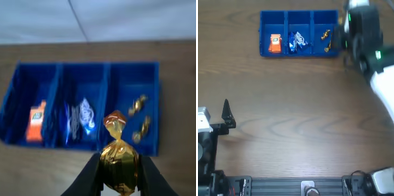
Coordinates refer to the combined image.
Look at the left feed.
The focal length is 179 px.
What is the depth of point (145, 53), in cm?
45.3
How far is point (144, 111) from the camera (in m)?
0.383
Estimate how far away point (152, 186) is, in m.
0.062
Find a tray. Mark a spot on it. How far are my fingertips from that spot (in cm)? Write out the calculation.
Where the fingertips would meet: at (124, 154), depth ≈ 9.9 cm
Tray: at (82, 67), depth ≈ 36.9 cm
Forward = object depth − fingertip depth = 36.9 − 9.9 = 27.0 cm
Right of the fingertips ≈ -8.7 cm
Down from the fingertips ≈ -9.7 cm
Total distance = √(forward² + right² + down²) = √(27.0² + (-8.7)² + (-9.7)²) = 30.0 cm
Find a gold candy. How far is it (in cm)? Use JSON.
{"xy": [118, 159], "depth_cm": 8.5}
